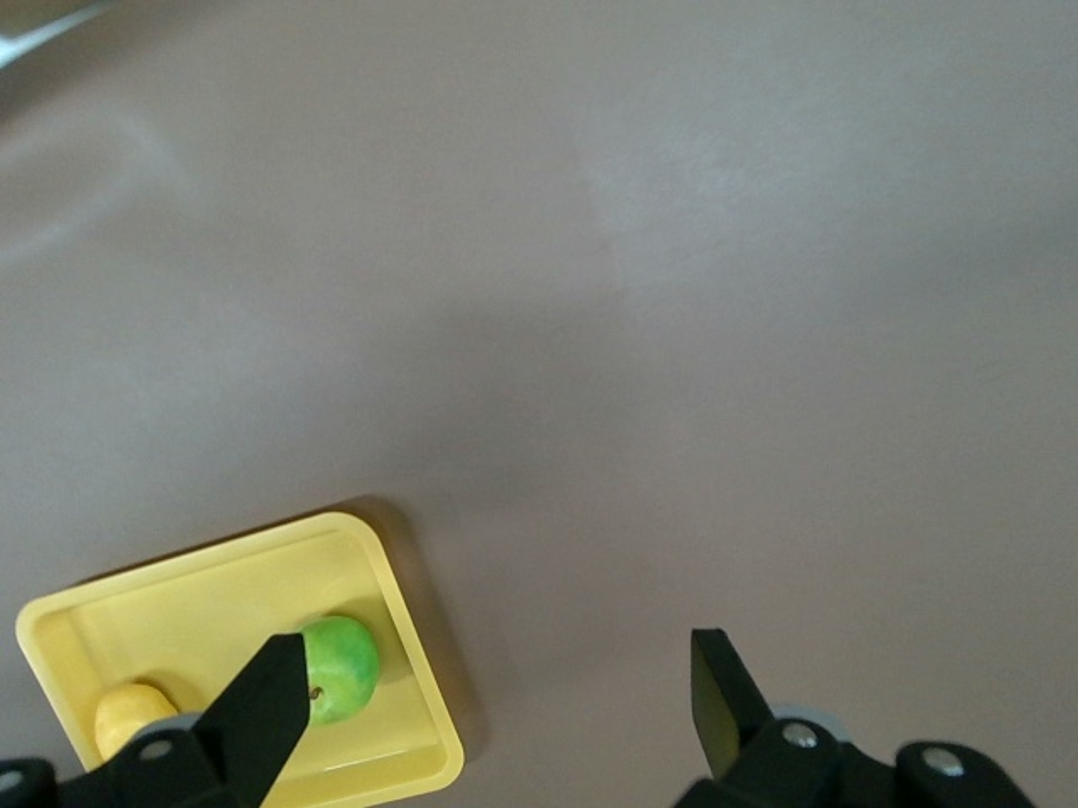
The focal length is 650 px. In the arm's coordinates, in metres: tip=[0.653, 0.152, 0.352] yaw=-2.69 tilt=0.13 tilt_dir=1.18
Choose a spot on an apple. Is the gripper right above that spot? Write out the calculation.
Apple: pixel (339, 643)
Where the gripper would land: (566, 394)
Gap right in the picture: about -0.173 m
Gap up in the picture: about -0.188 m
Picture right, in the arm's axes = (cos(yaw), sin(yaw)) = (cos(-2.69), sin(-2.69)) = (-0.900, -0.436)
Picture up, in the arm's axes = (-sin(yaw), cos(yaw)) = (0.436, -0.900)
Move = gap right * picture right + gap up * picture up = -0.173 * (-0.900, -0.436) + (-0.188) * (0.436, -0.900) = (0.074, 0.245) m
Goal = tip + move = (0.653, 0.152) + (0.074, 0.245) = (0.727, 0.397) m
Distance to move = sqrt(0.074^2 + 0.245^2) = 0.256 m
Lined up (within 0.02 m)? 0.256 >= 0.02, so no
